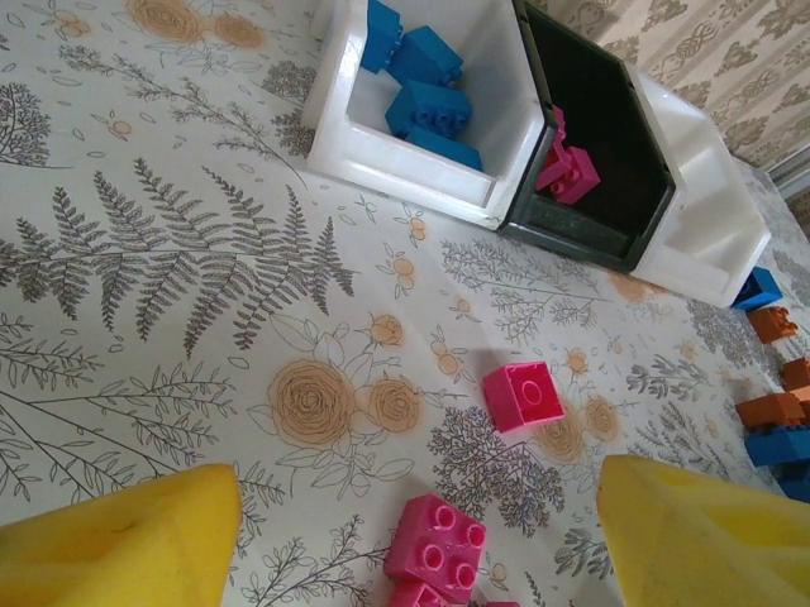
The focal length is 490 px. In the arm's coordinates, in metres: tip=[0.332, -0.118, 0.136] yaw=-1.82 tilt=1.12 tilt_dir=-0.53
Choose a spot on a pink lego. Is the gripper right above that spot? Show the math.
Pink lego: pixel (580, 180)
Spot straight below the gripper: (257, 557)
Gap right in the picture ≈ 0.193 m
Gap up in the picture ≈ 0.265 m
Picture right, in the arm's axes = (cos(yaw), sin(yaw)) = (cos(-1.82), sin(-1.82)) = (-0.247, -0.969)
Picture up, in the arm's axes = (-sin(yaw), cos(yaw)) = (0.969, -0.247)
Move = gap right * picture right + gap up * picture up = 0.193 * (-0.247, -0.969) + 0.265 * (0.969, -0.247) = (0.209, -0.252) m
Target = tip + move = (0.332, -0.118) + (0.209, -0.252) = (0.541, -0.370) m
Length of the move = sqrt(0.209^2 + (-0.252)^2) = 0.327 m
Lined up (within 0.02 m)? 0.327 >= 0.02, so no
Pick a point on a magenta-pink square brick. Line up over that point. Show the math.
Magenta-pink square brick: pixel (437, 546)
Spot straight below the gripper: (257, 557)
Gap right in the picture ≈ 0.063 m
Gap up in the picture ≈ 0.004 m
Picture right, in the arm's axes = (cos(yaw), sin(yaw)) = (cos(-1.82), sin(-1.82)) = (-0.247, -0.969)
Picture up, in the arm's axes = (-sin(yaw), cos(yaw)) = (0.969, -0.247)
Move = gap right * picture right + gap up * picture up = 0.063 * (-0.247, -0.969) + 0.004 * (0.969, -0.247) = (-0.012, -0.062) m
Target = tip + move = (0.332, -0.118) + (-0.012, -0.062) = (0.320, -0.180) m
Length of the move = sqrt((-0.012)^2 + (-0.062)^2) = 0.063 m
Already lined up (within 0.02 m)? 0.063 >= 0.02, so no
